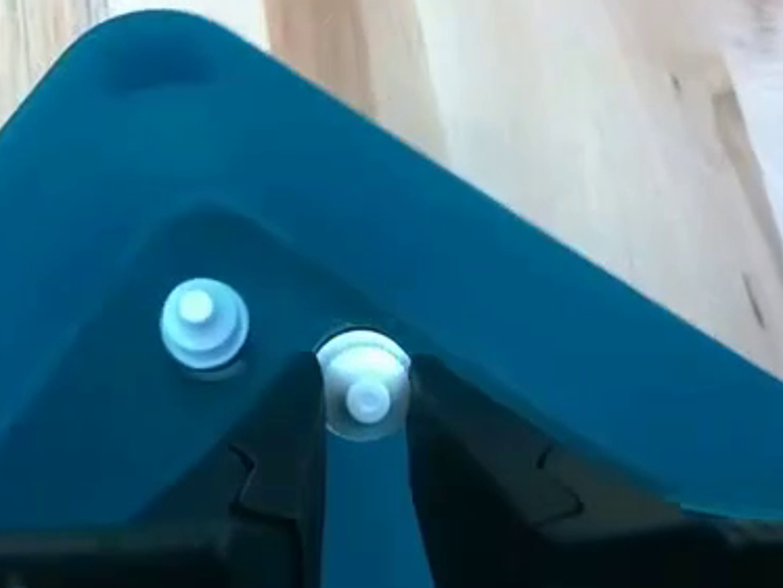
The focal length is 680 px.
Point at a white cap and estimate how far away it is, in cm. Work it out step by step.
Position in the image: (204, 312)
Endpoints: (160, 324), (248, 324)
Apparent size = 248 - 160 = 88 px
Real size ~ 1.7 cm
Distance = focal length * real size / apparent size = 680 * 1.7 / 88 = 13.1 cm
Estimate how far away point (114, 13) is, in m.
0.191
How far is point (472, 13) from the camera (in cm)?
19.7
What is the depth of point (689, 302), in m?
0.179
